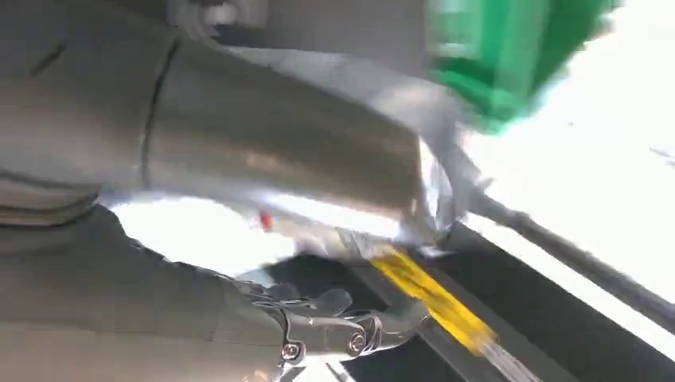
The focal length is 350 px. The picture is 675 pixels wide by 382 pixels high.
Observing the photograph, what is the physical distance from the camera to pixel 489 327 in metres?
0.236

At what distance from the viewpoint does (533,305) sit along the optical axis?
9.44 inches

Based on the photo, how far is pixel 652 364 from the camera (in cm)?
20.3

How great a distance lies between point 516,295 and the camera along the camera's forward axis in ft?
0.810

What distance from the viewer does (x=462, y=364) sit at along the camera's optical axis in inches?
8.90

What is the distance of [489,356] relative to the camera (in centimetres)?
22.5

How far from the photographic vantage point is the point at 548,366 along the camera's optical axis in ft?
0.703

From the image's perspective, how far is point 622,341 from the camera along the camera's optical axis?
0.700ft

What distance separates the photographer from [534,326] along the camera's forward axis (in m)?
0.231

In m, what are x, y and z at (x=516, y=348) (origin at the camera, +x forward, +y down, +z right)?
(0.225, 0.103, 0.117)
